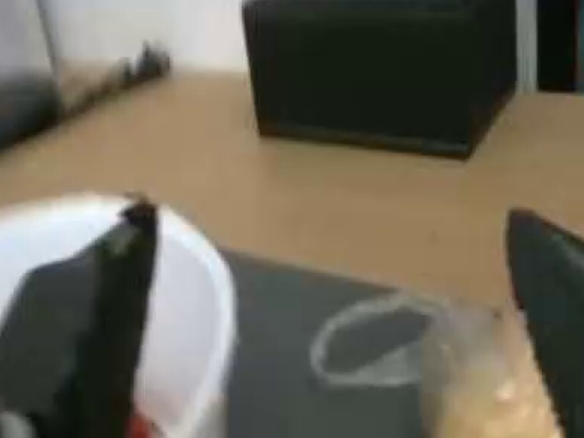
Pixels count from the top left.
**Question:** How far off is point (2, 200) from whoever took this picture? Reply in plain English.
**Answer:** The z-distance from the camera to point (2, 200) is 67.5 centimeters.

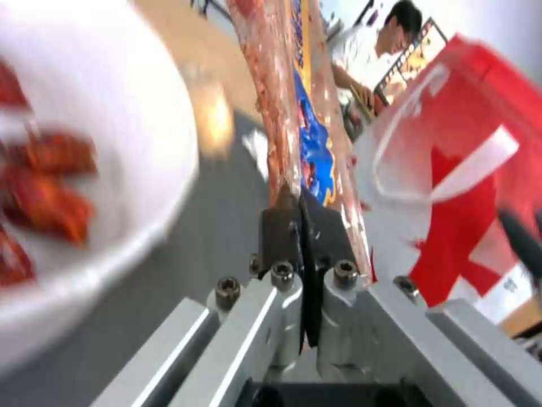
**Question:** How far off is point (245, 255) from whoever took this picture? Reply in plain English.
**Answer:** The z-distance from the camera to point (245, 255) is 29.9 centimeters.

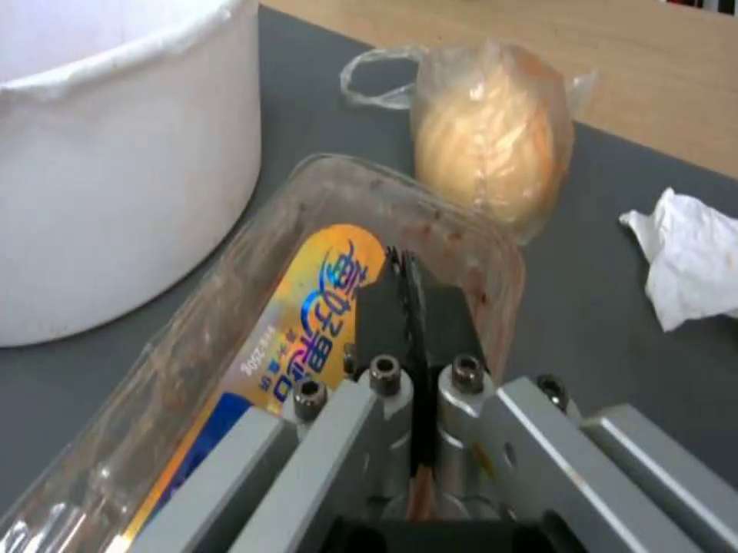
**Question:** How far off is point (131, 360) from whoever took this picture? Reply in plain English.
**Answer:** The z-distance from the camera to point (131, 360) is 17.6 centimeters.

